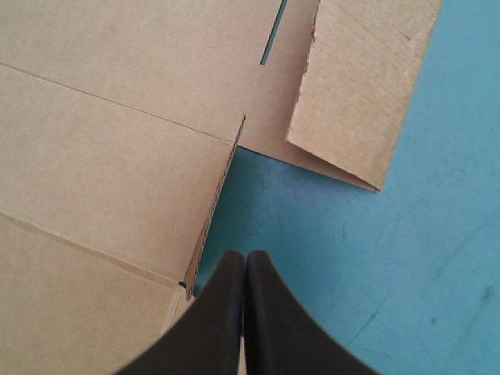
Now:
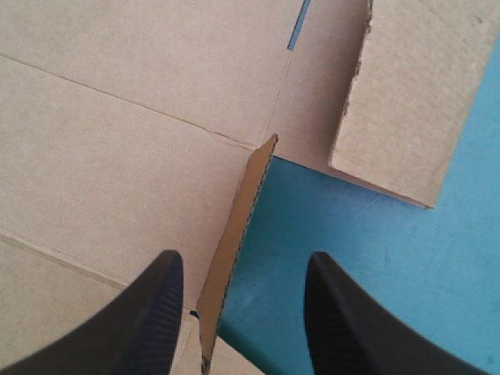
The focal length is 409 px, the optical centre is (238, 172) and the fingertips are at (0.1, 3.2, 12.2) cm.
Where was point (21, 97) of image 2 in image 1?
[40, 106]
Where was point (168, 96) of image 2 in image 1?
[163, 103]
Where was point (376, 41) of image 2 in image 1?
[320, 48]
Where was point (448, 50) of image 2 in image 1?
[382, 59]
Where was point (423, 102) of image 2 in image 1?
[362, 98]
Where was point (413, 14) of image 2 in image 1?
[349, 30]
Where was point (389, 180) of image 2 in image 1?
[337, 158]
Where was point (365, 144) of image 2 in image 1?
[315, 126]
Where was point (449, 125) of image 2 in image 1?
[388, 120]
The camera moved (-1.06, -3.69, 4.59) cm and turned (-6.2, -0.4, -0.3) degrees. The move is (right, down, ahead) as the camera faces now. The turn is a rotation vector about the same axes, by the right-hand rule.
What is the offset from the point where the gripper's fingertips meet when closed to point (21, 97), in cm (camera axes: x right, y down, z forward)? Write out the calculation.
Same point in image 1: (40, 106)
Lens distortion: small
Without the rotation = (40, 106) rotated by (6.2, 0.4, 0.3) degrees = (39, 59)
Disparity in y = 59 - 97 = -38 px
Pixels from centre = 59 - 172 = -113 px
Depth = (focal length * move down - pixels from centre * move ahead) / disparity = (409 * (-3.69) - (-113) * 4.59) / (-38) = (-1509.21 - (-518.67)) / (-38) = -990.54 / (-38) = 26.1 cm
Right of the camera ≈ -13.7 cm
Down from the camera ≈ -4.7 cm
Offset = (right, down, depth) - fingertips = (-13.7, -4.7, 26.1) - (0.1, 3.2, 12.2) = (-13.8, -7.9, 13.9) cm
If I closed now, would that point be between the fingertips? no
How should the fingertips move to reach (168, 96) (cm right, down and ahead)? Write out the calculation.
Same point in image 1: (163, 103)
Lens distortion: small
Without the rotation = (163, 103) rotated by (6.2, 0.4, 0.3) degrees = (165, 56)
Disparity in y = 56 - 96 = -40 px
Pixels from centre = 56 - 172 = -116 px
Depth = (focal length * move down - pixels from centre * move ahead) / disparity = (409 * (-3.69) - (-116) * 4.59) / (-40) = (-1509.21 - (-532.44)) / (-40) = -976.77 / (-40) = 24.4 cm
Right of the camera = (x - centre x) * depth / focal length = (168 - 238) * 24.4 / 409 = -4.2 cm
Down from the camera = (y - centre y) * depth / focal length = (96 - 172) * 24.4 / 409 = -4.5 cm
Offset = (right, down, depth) - fingertips = (-4.2, -4.5, 24.4) - (0.1, 3.2, 12.2) = (-4.3, -7.7, 12.2) cm
If I closed now, would that point be between the fingertips? no
